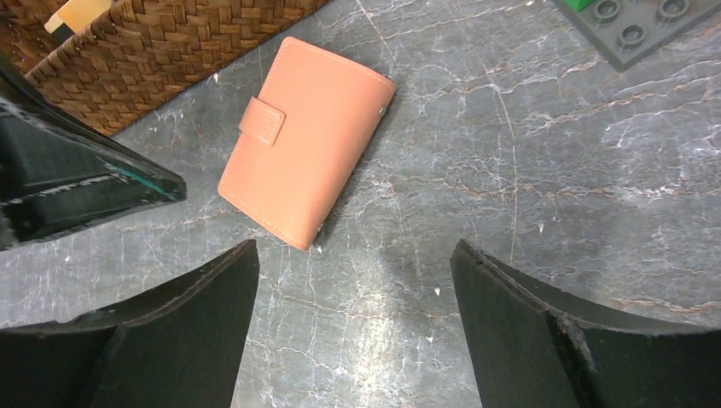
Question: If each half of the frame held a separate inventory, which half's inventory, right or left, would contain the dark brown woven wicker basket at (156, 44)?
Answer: left

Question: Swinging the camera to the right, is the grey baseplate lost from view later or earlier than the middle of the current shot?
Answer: later

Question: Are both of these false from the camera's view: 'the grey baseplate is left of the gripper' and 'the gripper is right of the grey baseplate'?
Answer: yes

